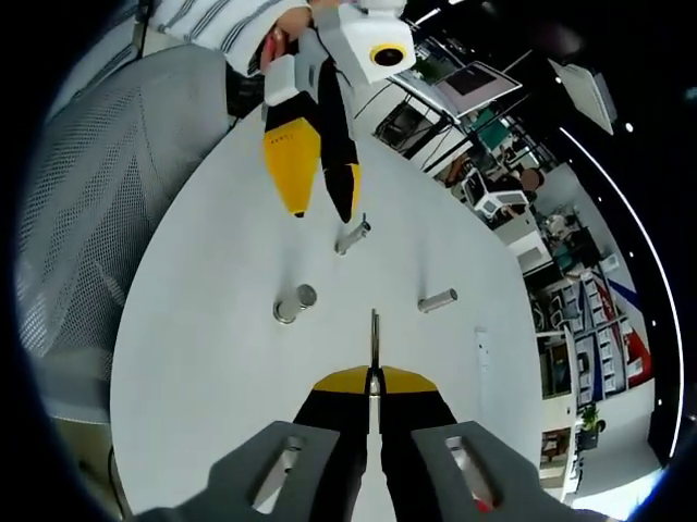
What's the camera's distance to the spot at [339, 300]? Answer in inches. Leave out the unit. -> 11.1
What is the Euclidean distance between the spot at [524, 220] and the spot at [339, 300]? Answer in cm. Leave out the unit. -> 361.9
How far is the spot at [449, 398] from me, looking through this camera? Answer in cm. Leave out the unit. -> 32.1
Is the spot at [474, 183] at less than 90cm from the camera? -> No
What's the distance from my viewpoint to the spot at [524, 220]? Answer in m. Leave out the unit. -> 2.825
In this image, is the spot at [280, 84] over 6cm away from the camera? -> Yes
